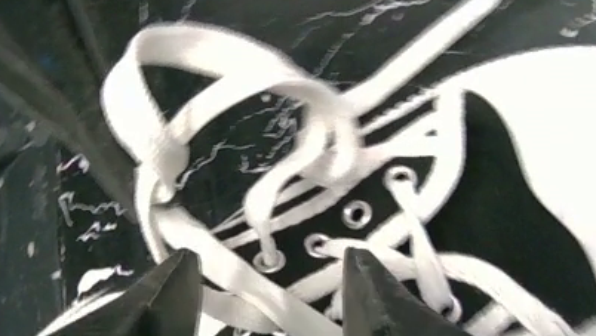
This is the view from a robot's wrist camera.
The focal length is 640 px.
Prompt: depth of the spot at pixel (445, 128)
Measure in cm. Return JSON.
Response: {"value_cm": 18.2}

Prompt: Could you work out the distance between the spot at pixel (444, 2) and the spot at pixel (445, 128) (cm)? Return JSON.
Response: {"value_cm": 7.6}

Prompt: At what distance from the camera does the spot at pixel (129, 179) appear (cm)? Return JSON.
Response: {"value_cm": 15.6}

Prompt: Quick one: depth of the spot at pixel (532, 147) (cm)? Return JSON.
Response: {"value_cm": 16.8}

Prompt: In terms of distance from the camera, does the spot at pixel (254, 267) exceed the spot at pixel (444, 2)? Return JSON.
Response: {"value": false}

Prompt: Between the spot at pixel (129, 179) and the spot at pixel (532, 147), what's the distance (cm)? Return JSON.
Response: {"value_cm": 10.4}

